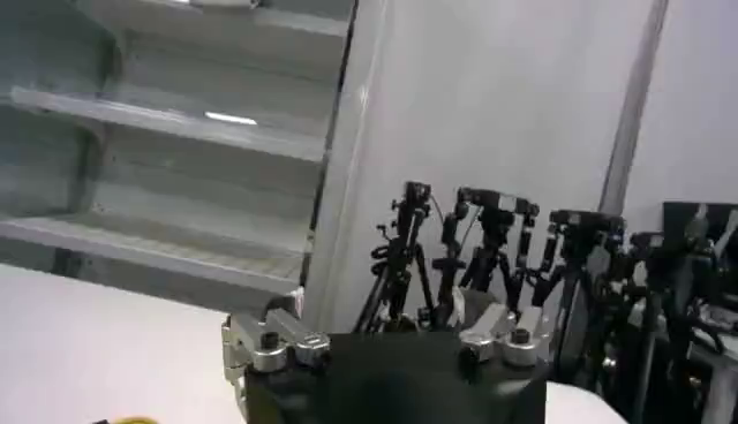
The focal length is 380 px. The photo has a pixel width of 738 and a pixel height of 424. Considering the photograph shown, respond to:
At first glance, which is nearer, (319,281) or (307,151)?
(307,151)

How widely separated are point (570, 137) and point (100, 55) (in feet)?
5.937

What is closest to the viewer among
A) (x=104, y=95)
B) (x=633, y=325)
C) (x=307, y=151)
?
(x=307, y=151)

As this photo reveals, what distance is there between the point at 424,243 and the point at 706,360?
3.019ft

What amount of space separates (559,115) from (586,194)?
341 mm

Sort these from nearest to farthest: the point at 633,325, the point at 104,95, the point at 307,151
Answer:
1. the point at 307,151
2. the point at 633,325
3. the point at 104,95

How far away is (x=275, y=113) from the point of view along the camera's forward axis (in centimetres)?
140.7

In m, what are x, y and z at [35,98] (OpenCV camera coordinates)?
(-0.905, -0.323, 1.011)

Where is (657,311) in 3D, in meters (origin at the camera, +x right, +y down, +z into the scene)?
(0.842, 0.273, 1.118)

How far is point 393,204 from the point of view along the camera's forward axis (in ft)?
4.013

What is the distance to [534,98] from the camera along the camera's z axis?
153.6 cm

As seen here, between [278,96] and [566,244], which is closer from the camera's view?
[566,244]

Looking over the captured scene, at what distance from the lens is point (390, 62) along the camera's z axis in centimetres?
152.6

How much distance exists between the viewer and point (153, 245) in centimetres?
110.8

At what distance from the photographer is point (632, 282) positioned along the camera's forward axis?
122.6 centimetres

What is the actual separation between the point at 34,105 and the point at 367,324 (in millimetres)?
1084

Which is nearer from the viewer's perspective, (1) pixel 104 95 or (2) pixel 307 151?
(2) pixel 307 151

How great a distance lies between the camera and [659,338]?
43.94 inches

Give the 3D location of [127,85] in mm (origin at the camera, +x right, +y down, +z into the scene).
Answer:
(-914, -495, 1403)

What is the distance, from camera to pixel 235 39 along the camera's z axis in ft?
3.986

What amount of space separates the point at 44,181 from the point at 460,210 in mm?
1344

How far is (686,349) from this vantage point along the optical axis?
1.030m

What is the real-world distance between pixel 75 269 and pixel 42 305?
115.6 centimetres
